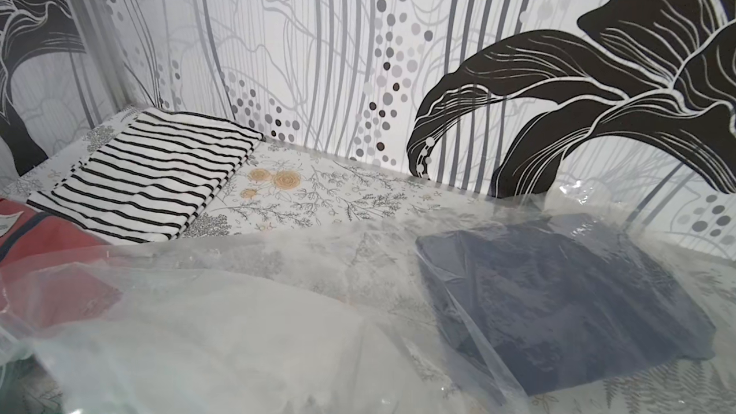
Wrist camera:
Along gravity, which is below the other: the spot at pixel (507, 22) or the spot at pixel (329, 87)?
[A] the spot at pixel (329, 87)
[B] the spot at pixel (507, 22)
A
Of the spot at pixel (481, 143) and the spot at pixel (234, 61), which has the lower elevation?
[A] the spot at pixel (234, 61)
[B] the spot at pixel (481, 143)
B
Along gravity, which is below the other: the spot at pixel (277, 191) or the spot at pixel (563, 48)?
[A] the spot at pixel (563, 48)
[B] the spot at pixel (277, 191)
B
